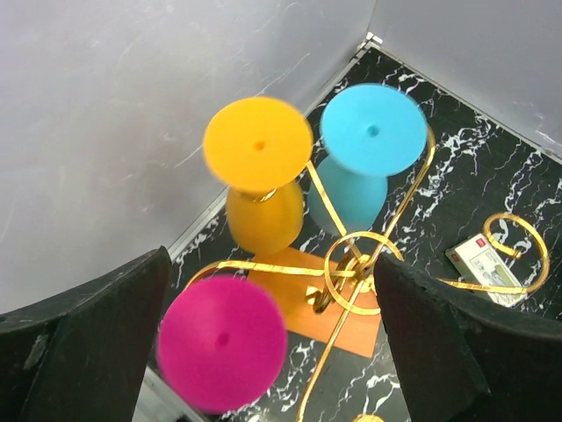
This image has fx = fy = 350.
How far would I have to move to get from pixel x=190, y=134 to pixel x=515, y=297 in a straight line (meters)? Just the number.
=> 0.521
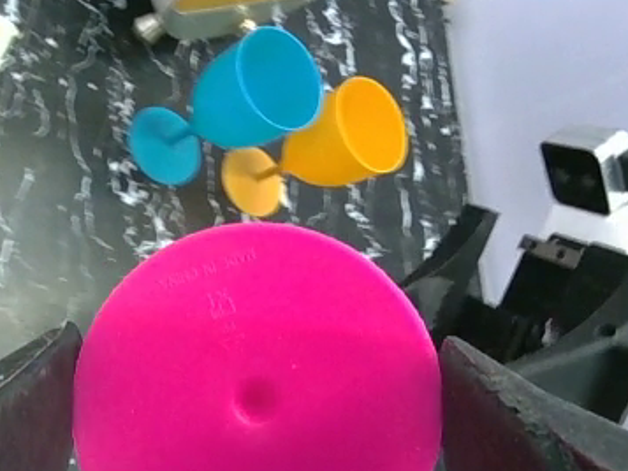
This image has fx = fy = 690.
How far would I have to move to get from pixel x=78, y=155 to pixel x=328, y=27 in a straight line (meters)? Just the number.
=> 0.389
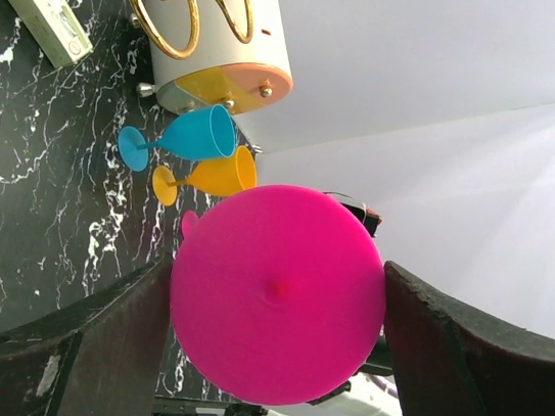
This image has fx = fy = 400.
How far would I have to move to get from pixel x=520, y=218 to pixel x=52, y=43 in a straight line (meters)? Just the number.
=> 0.962
